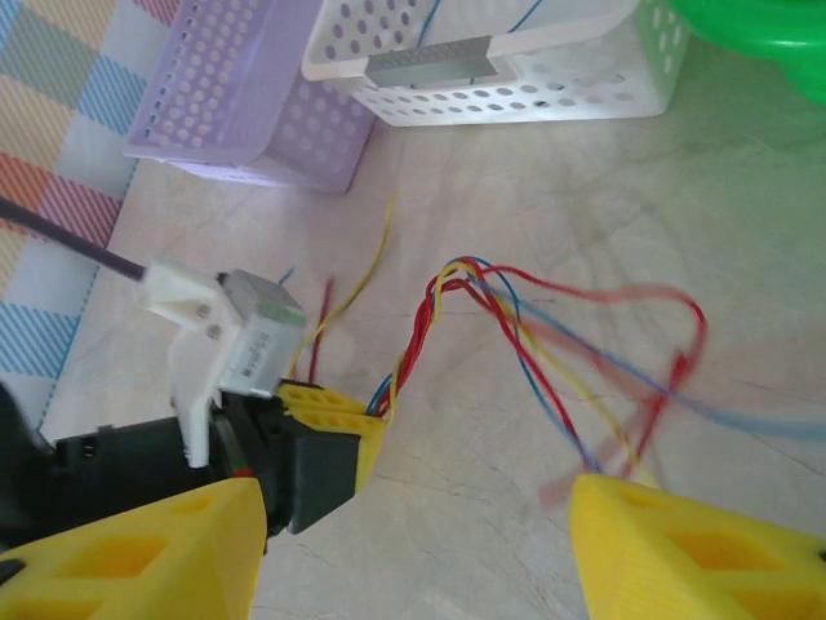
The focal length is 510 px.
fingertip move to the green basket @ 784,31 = 10.2 centimetres to the right; 8.0 centimetres up; 9.2 centimetres forward
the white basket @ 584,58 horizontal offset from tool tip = 7.5 centimetres to the right
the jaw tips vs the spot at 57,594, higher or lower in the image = higher
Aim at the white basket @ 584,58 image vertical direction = up
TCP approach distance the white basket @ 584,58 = 17.9 centimetres
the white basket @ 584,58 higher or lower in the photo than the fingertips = higher
